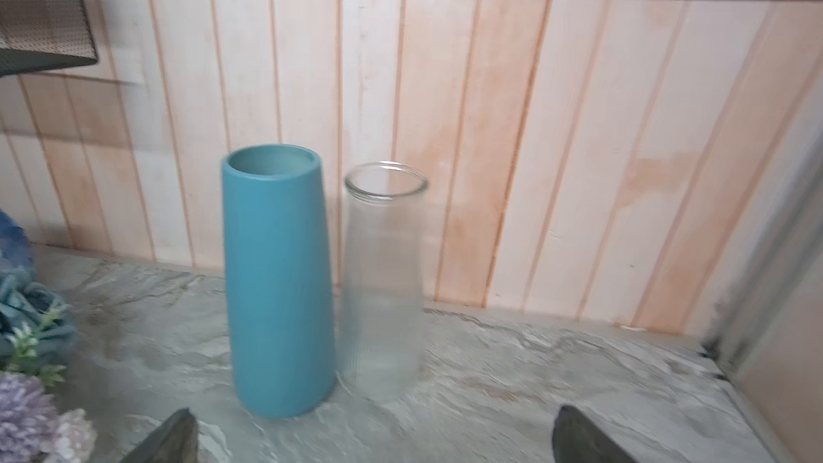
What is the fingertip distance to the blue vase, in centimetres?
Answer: 18.9
